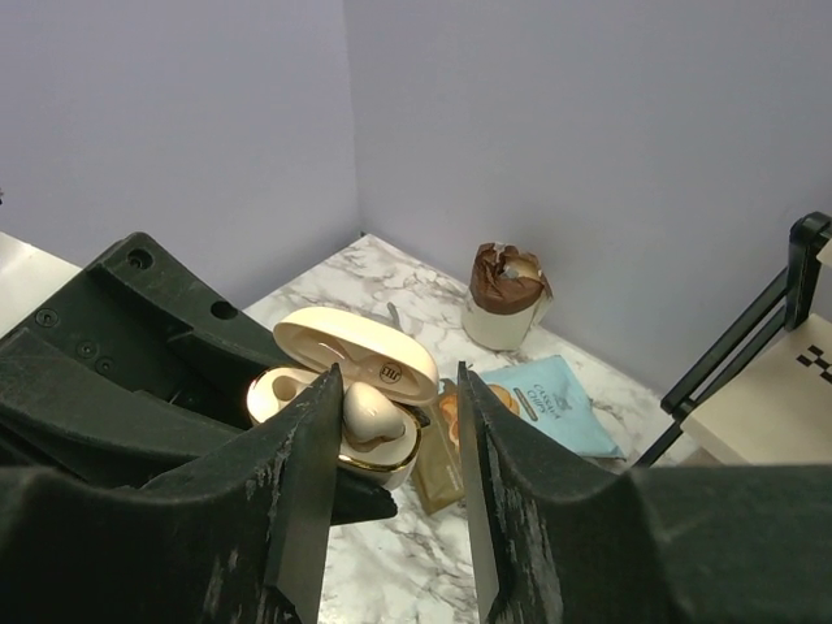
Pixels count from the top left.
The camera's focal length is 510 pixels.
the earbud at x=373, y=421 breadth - 18 mm
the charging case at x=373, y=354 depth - 151 mm
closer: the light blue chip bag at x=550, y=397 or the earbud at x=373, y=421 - the earbud
